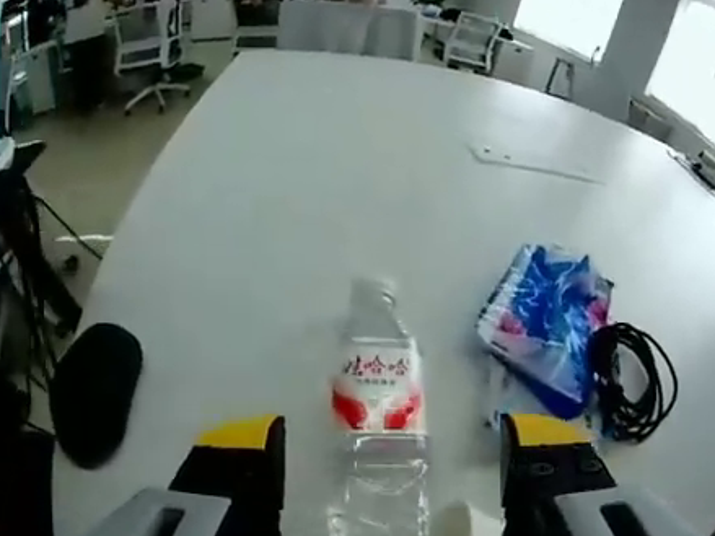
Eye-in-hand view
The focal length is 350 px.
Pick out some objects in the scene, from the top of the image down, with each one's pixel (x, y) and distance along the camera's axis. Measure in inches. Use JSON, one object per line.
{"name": "white office chair", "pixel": [310, 25], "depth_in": 32.0}
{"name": "white office chair", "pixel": [394, 33], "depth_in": 35.6}
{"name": "white office chair", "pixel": [473, 39], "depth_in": 105.6}
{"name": "blue tissue pack", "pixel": [541, 318], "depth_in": 9.3}
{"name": "coiled black cable", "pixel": [622, 419], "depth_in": 8.2}

